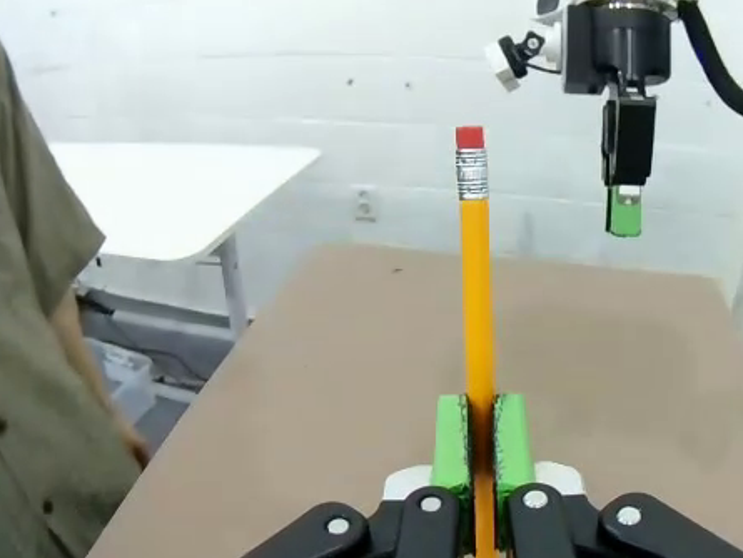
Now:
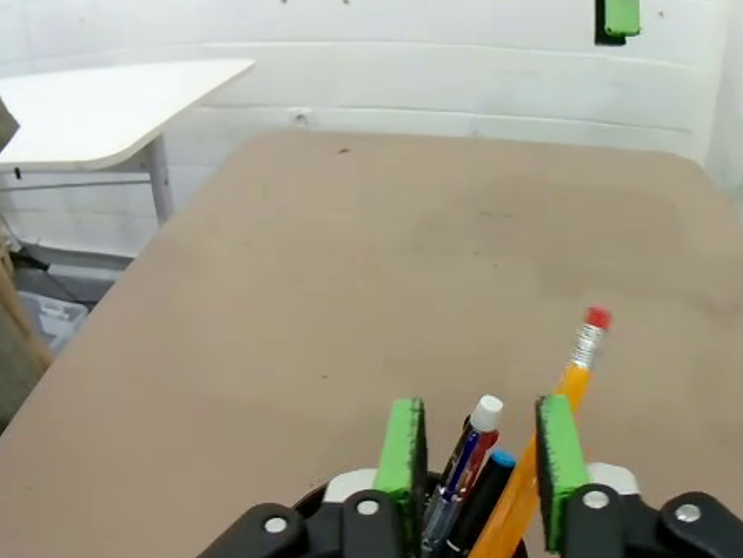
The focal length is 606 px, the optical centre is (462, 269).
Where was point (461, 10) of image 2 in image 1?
[517, 100]
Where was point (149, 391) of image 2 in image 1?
[229, 498]
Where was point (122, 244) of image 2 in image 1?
[186, 298]
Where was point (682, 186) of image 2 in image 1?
[697, 314]
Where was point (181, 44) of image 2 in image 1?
[250, 116]
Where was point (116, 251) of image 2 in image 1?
[179, 303]
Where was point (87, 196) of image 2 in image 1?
hidden
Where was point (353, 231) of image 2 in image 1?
[400, 359]
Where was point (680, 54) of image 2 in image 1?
[726, 144]
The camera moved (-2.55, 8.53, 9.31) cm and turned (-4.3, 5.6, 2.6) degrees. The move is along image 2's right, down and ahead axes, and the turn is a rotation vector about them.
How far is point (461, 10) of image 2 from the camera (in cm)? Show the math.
In image 1: (517, 100)
Lens distortion: too large to triangulate
Estimated depth: about 143.9 cm
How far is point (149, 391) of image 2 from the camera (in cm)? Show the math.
In image 1: (229, 498)
Lens distortion: too large to triangulate
Estimated depth: about 34.8 cm
